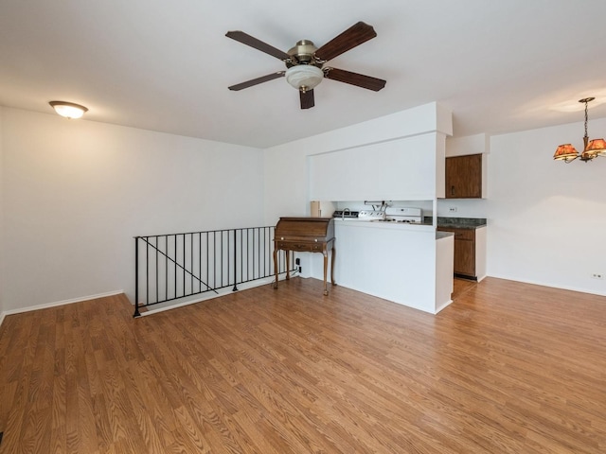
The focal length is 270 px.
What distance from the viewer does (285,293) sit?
4.18 metres

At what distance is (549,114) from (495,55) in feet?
7.65

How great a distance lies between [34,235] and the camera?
340 cm

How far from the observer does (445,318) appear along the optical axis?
3.23m

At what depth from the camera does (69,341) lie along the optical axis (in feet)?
8.82

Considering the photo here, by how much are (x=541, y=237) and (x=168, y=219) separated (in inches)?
243

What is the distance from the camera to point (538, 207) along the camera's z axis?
441 cm

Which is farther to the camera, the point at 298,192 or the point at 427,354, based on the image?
the point at 298,192

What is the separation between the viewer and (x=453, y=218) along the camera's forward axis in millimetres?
5324

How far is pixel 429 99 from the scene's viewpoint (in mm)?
3012

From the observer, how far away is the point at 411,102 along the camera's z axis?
310 cm

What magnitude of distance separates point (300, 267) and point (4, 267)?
408cm

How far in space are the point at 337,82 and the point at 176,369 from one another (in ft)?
9.64

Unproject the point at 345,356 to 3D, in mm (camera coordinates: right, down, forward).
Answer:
(387, 1187, 2453)

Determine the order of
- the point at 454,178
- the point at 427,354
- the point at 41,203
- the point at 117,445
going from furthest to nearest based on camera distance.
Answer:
the point at 454,178 → the point at 41,203 → the point at 427,354 → the point at 117,445

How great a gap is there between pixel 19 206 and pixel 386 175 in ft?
15.6

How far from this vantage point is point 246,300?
3918mm

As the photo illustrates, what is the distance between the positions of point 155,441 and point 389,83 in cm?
331

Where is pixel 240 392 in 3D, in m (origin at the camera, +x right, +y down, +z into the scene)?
(-0.47, 1.23, 2.00)

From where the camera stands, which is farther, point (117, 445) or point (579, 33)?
point (579, 33)

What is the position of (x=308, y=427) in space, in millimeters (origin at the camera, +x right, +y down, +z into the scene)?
(33, 1261, 1675)

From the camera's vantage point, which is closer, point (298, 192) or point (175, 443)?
point (175, 443)

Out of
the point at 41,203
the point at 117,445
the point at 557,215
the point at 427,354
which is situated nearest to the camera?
the point at 117,445
